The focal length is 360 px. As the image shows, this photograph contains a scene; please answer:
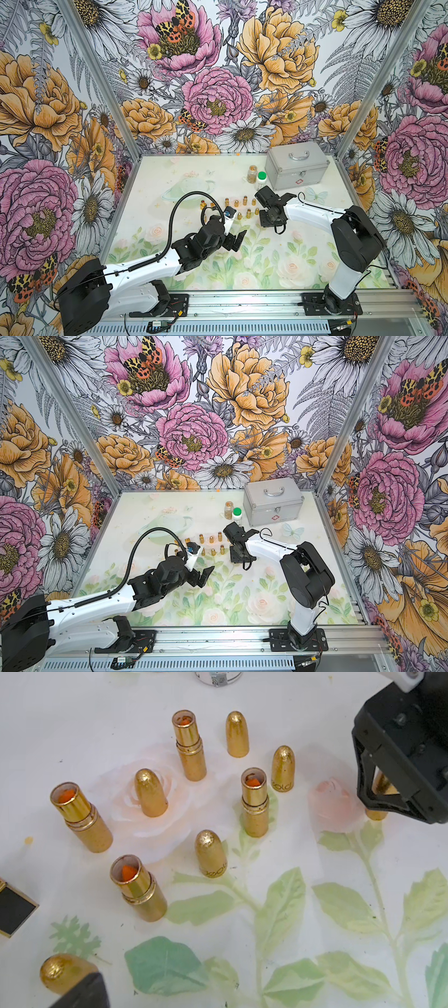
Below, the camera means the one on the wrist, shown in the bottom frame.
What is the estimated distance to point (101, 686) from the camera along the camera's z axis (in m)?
0.374

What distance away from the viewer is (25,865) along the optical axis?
29.1 cm

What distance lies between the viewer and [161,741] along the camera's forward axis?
0.332m

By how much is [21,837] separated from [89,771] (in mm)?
67

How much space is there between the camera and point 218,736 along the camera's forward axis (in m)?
0.328

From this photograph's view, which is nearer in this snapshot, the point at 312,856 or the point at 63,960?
the point at 63,960

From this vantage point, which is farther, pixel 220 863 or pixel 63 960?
pixel 220 863

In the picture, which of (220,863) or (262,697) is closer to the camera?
(220,863)

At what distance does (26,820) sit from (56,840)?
0.106 feet

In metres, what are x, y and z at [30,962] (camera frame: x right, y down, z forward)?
(-0.115, 0.067, 0.259)

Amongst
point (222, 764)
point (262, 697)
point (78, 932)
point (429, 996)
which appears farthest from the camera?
point (262, 697)

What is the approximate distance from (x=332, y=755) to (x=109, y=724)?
0.208 meters

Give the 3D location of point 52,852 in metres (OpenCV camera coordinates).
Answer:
(-0.121, 0.006, 0.293)

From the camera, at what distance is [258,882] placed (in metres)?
0.262

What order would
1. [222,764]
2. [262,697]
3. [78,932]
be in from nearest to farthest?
[78,932] → [222,764] → [262,697]

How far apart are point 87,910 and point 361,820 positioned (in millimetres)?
205

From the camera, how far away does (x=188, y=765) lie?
0.959 ft

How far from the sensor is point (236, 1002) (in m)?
0.231

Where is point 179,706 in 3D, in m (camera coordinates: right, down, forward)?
(-0.041, -0.123, 0.351)

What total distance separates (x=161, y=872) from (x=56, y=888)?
0.070 m

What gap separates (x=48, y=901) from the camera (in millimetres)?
276

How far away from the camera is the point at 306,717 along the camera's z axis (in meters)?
0.329

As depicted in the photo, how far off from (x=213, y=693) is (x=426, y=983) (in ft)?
0.968
